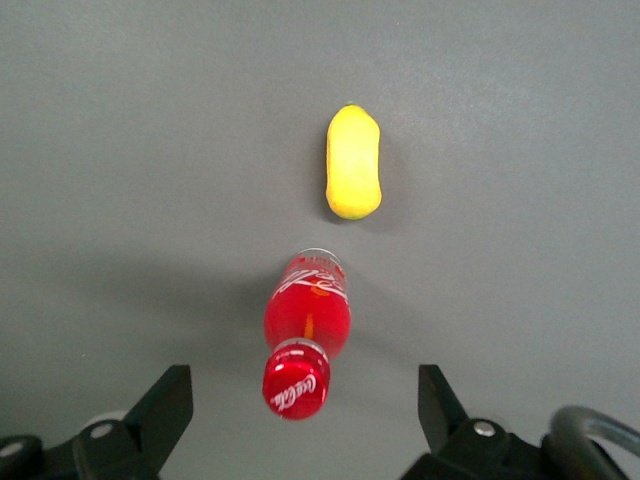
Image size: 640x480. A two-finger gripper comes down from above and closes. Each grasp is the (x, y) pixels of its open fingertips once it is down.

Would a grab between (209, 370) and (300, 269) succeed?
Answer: No

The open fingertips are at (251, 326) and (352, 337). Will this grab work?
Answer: Yes

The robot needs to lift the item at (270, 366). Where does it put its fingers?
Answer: [[248, 350], [350, 363]]

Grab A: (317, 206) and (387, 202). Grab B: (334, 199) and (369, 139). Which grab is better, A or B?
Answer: A

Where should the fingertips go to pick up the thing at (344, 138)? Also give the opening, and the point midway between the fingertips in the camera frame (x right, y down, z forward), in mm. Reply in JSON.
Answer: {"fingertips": [[313, 164], [388, 161]], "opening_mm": 59, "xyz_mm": [20, -60, 301]}

